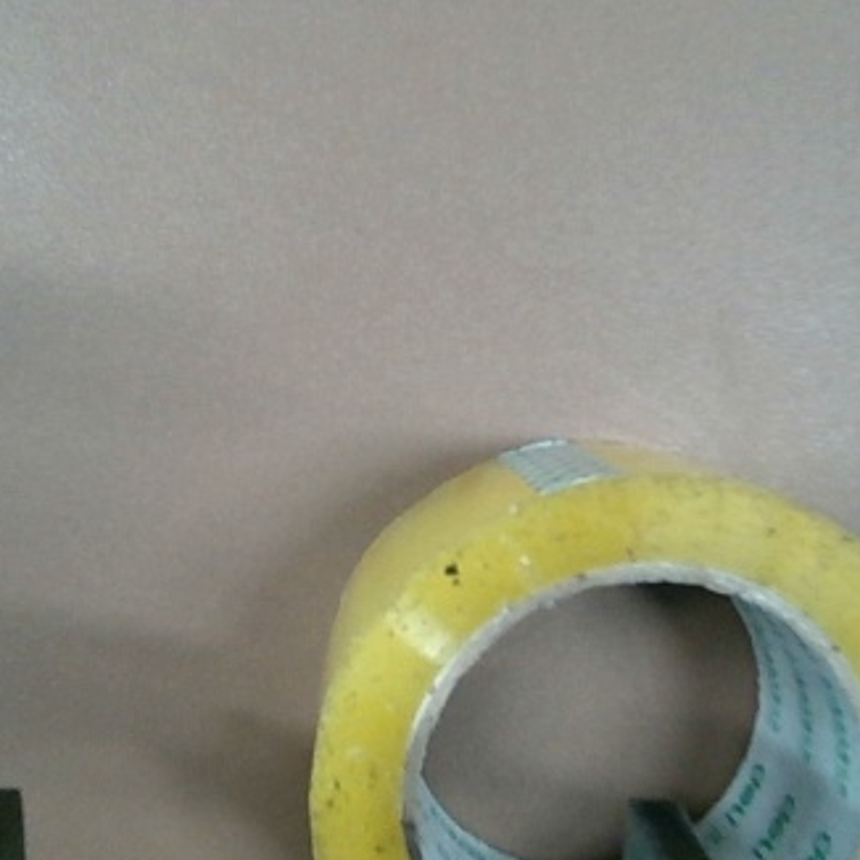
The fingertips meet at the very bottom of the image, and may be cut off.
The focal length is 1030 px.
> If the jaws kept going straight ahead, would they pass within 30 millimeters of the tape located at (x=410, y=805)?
Yes.
